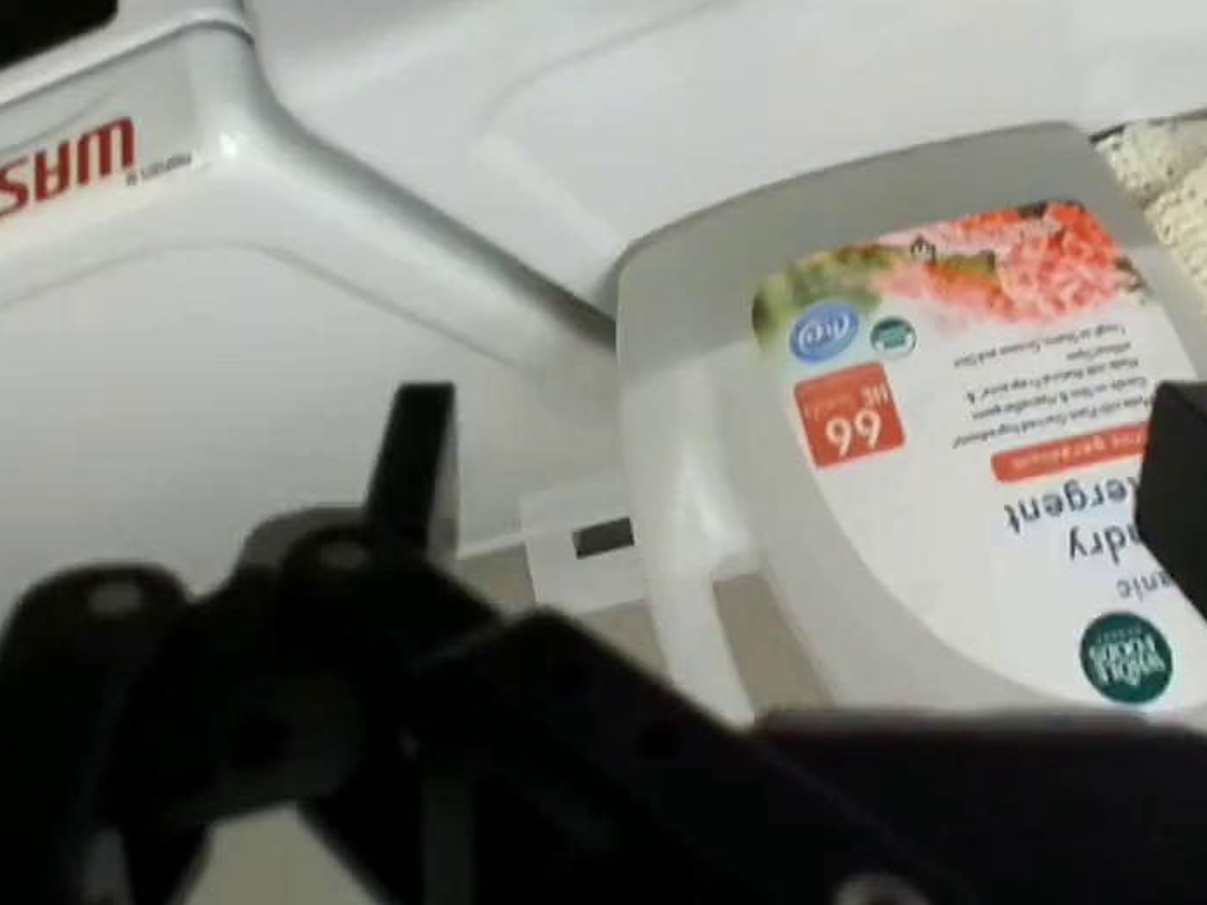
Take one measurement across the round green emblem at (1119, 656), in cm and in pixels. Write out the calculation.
Actual size ≈ 2.3 cm
Opposite edges: (1081, 651), (1173, 665)
Size in the image = sqrt((1173 - 1081)^2 + (665 - 651)^2) = 93 px
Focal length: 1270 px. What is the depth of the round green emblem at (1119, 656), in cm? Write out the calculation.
Depth = focal length * actual size / size in the image = 1270 * 2.3 / 93 = 31.4 cm
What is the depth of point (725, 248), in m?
0.399
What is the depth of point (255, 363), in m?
0.462
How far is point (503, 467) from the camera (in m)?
0.714
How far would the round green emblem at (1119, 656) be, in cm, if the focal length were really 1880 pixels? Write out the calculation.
Depth = focal length * actual size / size in the image = 1880 * 2.3 / 93 = 46.5 cm
